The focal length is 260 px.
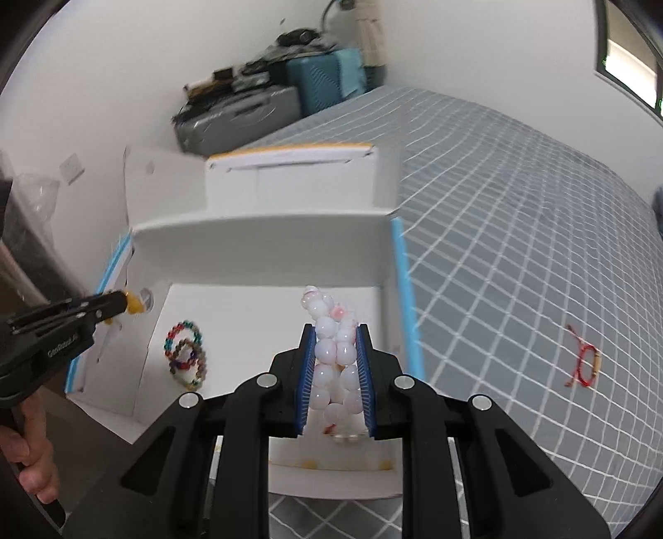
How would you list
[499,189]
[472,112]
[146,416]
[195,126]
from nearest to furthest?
[146,416] < [499,189] < [195,126] < [472,112]

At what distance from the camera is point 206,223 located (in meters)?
0.250

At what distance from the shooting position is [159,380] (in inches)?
9.84

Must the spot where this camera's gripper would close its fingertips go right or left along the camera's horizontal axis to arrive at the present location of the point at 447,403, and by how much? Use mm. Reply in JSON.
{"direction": "right", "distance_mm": 34}

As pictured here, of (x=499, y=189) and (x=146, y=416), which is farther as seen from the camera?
(x=499, y=189)

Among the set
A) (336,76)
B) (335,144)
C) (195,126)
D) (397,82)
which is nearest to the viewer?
(335,144)

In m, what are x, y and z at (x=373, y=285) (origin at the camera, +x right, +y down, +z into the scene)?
(0.045, 0.019, 0.322)

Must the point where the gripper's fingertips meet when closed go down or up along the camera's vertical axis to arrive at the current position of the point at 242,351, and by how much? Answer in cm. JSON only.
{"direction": "down", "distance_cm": 6.0}

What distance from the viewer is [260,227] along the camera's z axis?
0.834 feet

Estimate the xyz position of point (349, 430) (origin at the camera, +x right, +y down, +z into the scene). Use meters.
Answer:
(0.011, 0.161, 0.220)

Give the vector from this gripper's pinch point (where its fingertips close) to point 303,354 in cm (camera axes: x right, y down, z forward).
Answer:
(-1.5, -0.4, -3.5)

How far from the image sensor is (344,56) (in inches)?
31.82

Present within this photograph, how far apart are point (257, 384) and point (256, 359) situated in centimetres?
21.9

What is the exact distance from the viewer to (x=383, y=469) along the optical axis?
0.191 metres

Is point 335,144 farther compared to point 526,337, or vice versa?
point 335,144

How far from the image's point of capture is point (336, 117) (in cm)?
78.6

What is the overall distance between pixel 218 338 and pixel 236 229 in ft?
0.459

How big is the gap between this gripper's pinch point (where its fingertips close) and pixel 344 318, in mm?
12

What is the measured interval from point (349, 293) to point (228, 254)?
159mm

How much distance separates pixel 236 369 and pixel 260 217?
0.174 m

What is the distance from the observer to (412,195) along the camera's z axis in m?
0.476

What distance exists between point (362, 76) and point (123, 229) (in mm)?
1145

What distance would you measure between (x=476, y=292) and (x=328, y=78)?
983 mm

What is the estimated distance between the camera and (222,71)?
0.651 metres

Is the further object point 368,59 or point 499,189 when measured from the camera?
point 368,59

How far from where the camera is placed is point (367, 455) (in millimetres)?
202

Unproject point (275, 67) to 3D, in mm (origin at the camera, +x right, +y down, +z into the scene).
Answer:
(-247, -799, 750)
